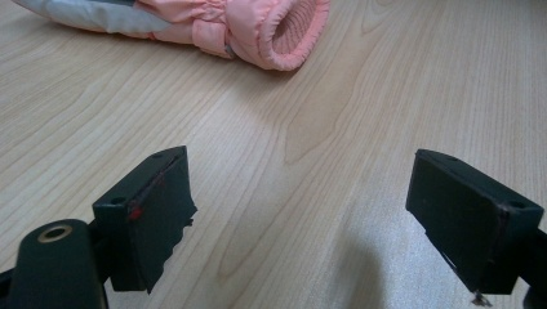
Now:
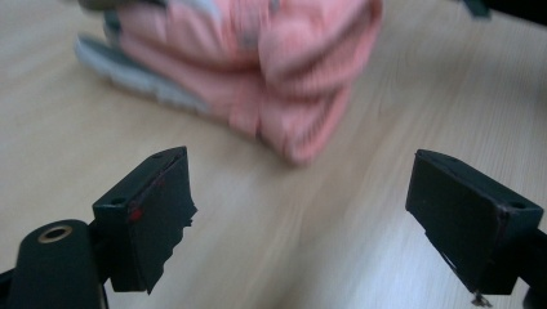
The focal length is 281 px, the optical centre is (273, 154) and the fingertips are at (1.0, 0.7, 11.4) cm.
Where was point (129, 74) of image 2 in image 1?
[68, 2]
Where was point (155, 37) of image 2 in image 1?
out of view
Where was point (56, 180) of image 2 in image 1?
out of view
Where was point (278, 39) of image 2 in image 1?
out of view
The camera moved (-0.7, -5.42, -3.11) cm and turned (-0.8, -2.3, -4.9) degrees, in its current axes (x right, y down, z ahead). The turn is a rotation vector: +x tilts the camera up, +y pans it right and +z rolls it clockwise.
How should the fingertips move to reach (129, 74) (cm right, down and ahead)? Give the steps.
Match in image 1: (68, 2)
Lens distortion: small
Without the rotation = (68, 2) rotated by (0.8, 2.3, 4.9) degrees = (97, -15)
Shift in y = -15 - 74 = -89 px
Pixels from centre = -15 - 154 = -169 px
Depth = (focal length * move down - pixels from centre * move ahead) / shift = (281 * (-5.42) - (-169) * (-3.11)) / (-89) = (-1523.02 - 525.59) / (-89) = -2048.61 / (-89) = 23.0 cm
Right of the camera: about -11.9 cm
Down from the camera: about -6.7 cm
From the fingertips = (right, down, depth) - fingertips = (-11.9, -6.7, 23.0) - (1.0, 0.7, 11.4) = (-12.9, -7.4, 11.6) cm
Between the fingers? no
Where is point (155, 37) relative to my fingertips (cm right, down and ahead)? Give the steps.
Match in image 1: out of view, so can't triangulate
Depth: about 20.4 cm
Right of the camera: about -8.7 cm
Down from the camera: about -8.6 cm
From the fingertips = (right, down, depth) - fingertips = (-8.7, -8.6, 20.4) - (1.0, 0.7, 11.4) = (-9.7, -9.3, 9.0) cm
Between the fingers? no
